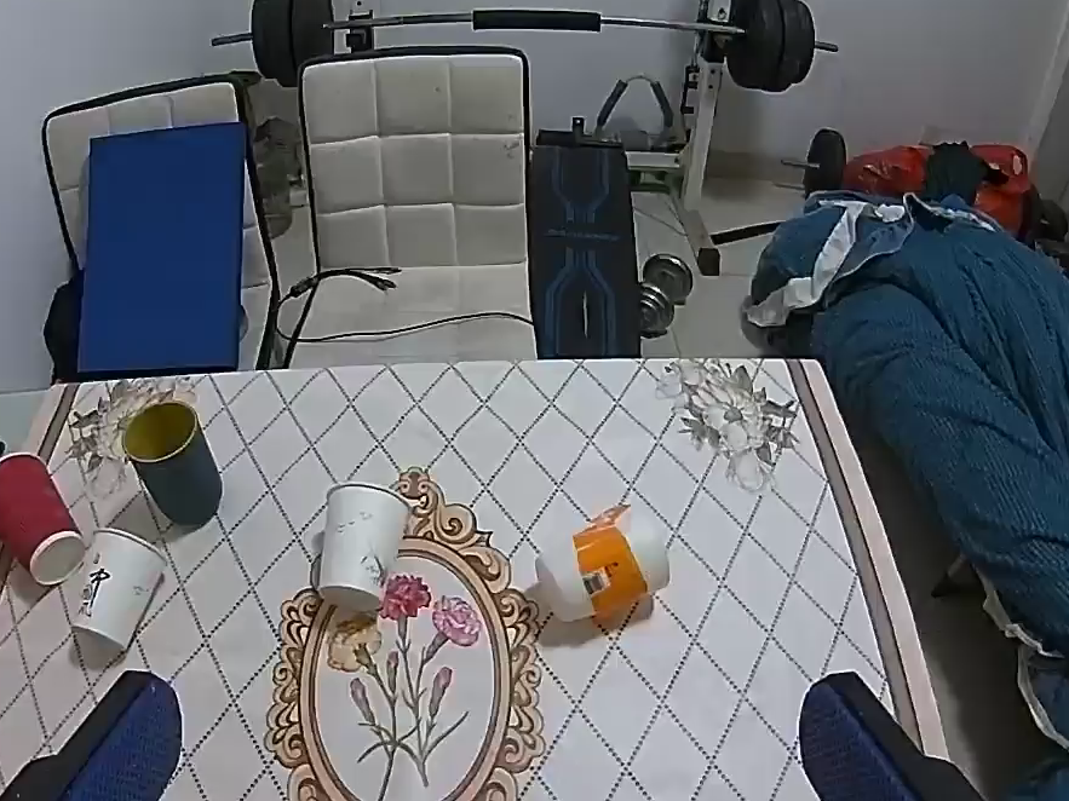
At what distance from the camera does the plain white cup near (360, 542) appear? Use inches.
23 inches
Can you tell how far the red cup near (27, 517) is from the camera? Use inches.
23 inches
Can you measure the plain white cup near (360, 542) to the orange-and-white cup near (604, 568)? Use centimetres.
19 centimetres
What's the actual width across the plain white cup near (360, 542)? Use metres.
0.06 metres
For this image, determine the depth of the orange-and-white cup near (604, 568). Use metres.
0.55 metres
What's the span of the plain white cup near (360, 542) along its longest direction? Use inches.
4 inches
